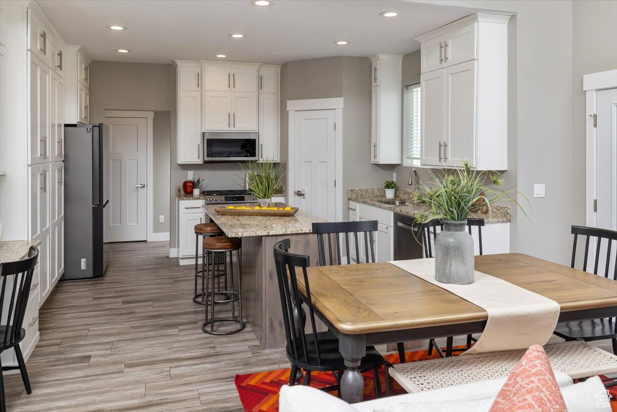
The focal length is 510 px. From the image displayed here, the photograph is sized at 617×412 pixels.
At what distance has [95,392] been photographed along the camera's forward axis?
289cm

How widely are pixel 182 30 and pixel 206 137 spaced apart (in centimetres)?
181

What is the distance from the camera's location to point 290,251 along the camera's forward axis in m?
3.63

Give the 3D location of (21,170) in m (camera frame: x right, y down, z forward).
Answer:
(-2.07, -0.25, 3.68)

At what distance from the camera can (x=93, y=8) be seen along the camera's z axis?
414 cm

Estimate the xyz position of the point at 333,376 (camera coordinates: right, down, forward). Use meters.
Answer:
(0.15, 0.98, 2.91)

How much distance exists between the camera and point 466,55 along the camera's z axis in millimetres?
4312

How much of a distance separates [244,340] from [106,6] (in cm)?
285

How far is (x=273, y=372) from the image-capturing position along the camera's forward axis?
3.16 meters

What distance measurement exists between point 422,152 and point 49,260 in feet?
12.0

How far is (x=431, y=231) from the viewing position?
14.9 feet

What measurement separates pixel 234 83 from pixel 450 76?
3009 mm

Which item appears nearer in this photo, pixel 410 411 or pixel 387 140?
pixel 410 411

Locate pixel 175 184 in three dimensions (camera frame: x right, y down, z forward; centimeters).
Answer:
(-177, -28, 675)

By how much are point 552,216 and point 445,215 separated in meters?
2.46

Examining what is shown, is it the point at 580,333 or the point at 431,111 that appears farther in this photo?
the point at 431,111

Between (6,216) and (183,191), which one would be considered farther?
(183,191)

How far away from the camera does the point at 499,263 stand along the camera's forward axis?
2.80 meters

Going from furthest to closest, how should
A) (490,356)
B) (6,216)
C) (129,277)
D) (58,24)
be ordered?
(129,277), (58,24), (6,216), (490,356)

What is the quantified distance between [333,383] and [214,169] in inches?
180

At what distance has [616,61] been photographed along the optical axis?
381cm

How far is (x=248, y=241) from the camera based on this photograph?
3.98 meters

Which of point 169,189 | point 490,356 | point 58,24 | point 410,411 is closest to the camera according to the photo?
point 410,411
